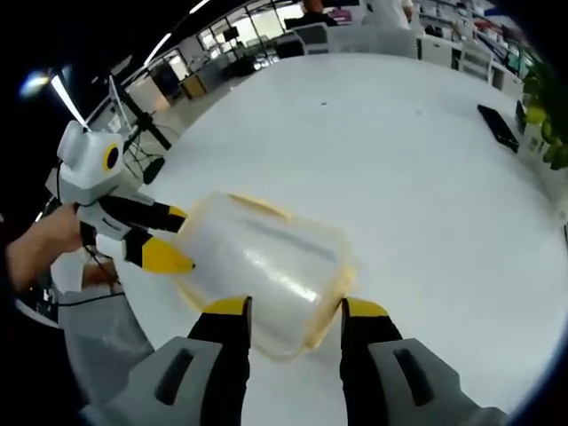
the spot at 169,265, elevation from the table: 0.099 m.
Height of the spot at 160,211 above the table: 0.094 m.
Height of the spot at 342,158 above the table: 0.000 m.
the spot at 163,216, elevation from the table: 0.090 m.
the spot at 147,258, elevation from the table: 0.116 m.
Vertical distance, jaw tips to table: 0.062 m.
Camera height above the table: 0.197 m.
